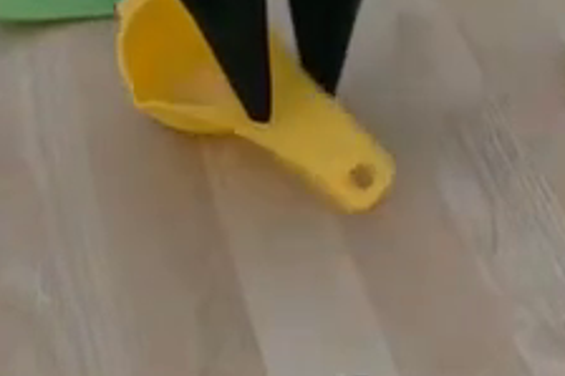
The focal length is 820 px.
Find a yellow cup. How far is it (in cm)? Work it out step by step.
Pixel: (321, 142)
Edge pixels: (119, 33), (393, 162)
Size in the image = √((393 - 119)² + (162 - 33)²) = 303 px
Physical size ≈ 12.6 cm
Depth = focal length × physical size / size in the image = 820 × 12.6 / 303 = 34.1 cm
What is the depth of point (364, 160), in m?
0.331
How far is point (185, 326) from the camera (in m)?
0.312
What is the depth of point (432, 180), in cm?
35.7
